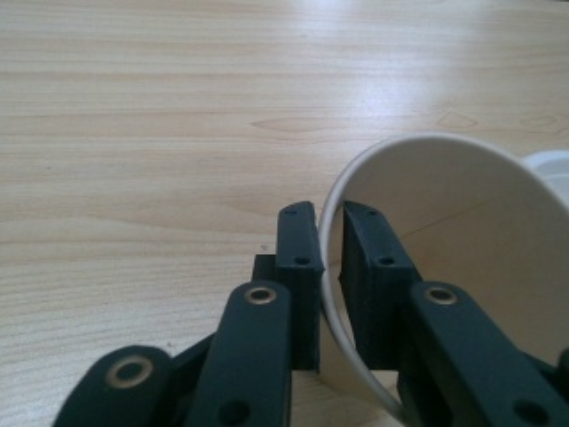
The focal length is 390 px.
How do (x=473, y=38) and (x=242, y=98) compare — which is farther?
(x=473, y=38)

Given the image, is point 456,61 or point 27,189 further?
point 456,61

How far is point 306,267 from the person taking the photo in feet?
0.253

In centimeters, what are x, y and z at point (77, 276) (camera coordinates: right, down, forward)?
(-8.6, 2.6, 16.0)

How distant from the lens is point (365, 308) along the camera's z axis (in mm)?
79

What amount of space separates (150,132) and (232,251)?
8.4 centimetres

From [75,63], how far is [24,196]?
0.322 ft

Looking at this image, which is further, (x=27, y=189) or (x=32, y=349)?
(x=27, y=189)

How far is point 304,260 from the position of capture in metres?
0.081

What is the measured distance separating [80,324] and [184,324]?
0.128 ft

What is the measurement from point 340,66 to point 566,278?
208 millimetres

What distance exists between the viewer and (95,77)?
22.5 centimetres

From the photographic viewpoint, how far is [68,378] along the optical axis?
5.50 inches

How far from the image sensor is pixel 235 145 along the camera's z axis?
8.41 inches

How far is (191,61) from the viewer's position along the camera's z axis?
0.247 meters

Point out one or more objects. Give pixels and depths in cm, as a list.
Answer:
- white-lined cup [480,249]: 15.5 cm

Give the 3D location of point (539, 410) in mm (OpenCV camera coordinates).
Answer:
(32, 24, 47)

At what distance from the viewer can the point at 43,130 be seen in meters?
0.197
